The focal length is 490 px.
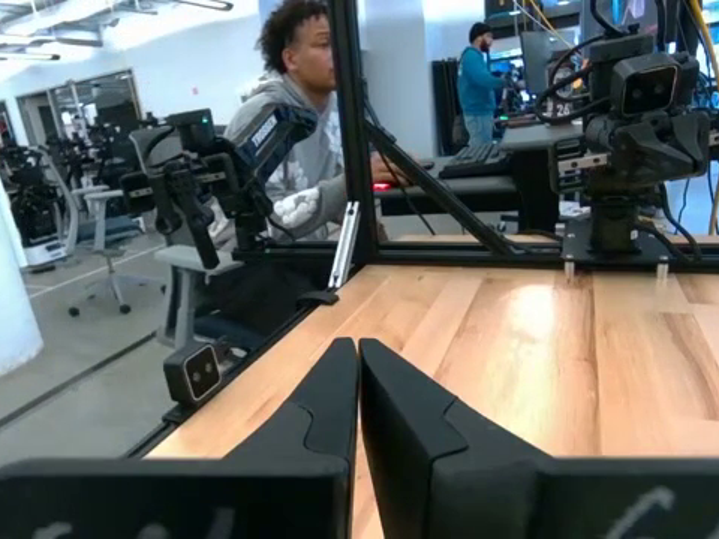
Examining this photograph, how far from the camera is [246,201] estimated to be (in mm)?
901

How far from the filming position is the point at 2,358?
87.23 inches

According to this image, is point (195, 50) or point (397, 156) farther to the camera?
point (195, 50)

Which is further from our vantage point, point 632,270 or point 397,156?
point 397,156

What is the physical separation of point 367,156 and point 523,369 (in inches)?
16.96

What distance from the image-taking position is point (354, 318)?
2.033 ft

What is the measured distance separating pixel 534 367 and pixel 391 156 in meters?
0.412

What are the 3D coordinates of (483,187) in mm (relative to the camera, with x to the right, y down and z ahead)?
(258, -172, 1062)

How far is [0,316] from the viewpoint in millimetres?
2206

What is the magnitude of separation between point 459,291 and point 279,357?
0.267 m

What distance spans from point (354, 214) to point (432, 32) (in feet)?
13.986

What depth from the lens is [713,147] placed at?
493mm

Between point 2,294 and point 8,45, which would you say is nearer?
point 2,294

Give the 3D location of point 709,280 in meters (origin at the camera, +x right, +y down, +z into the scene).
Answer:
(0.421, 0.014, 0.626)

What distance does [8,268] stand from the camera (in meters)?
2.258

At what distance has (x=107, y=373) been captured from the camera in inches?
86.61

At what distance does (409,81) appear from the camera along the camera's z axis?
14.956 ft
